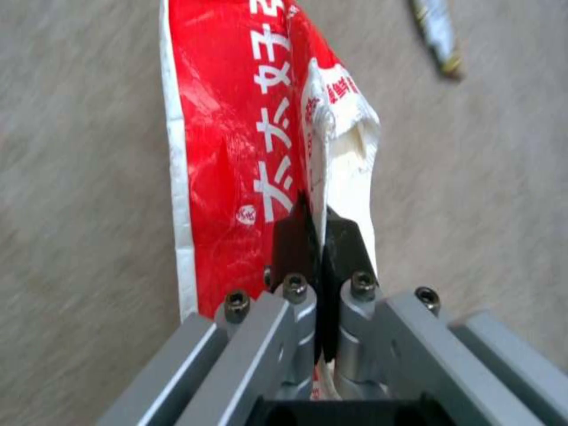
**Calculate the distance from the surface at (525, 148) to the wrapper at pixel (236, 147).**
about 42.3cm

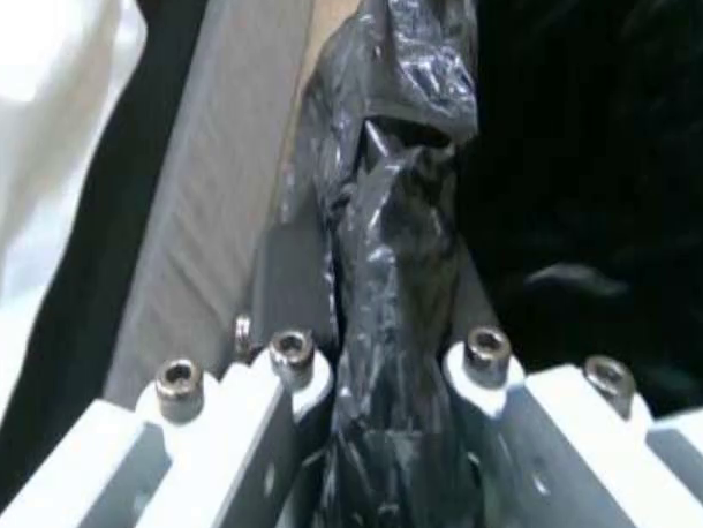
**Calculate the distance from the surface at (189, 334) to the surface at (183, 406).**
about 44.4cm

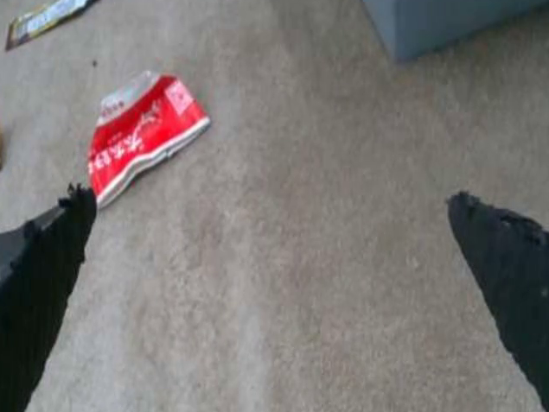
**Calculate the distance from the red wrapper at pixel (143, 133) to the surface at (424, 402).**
about 40.3cm

